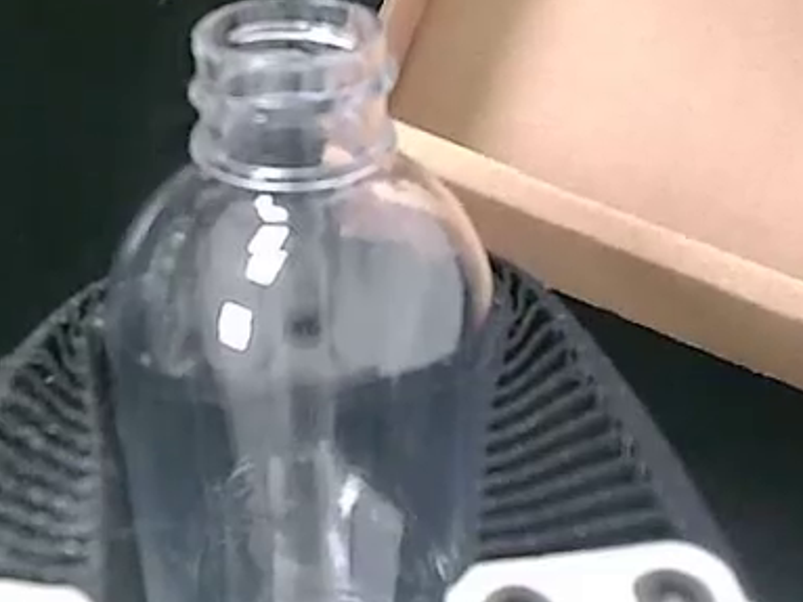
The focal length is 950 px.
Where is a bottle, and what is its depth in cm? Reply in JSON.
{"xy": [342, 349], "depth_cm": 10.1}
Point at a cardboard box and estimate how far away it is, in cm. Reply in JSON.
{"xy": [682, 114], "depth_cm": 22.1}
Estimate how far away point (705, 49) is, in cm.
22.6
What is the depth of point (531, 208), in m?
0.159
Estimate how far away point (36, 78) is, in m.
0.227
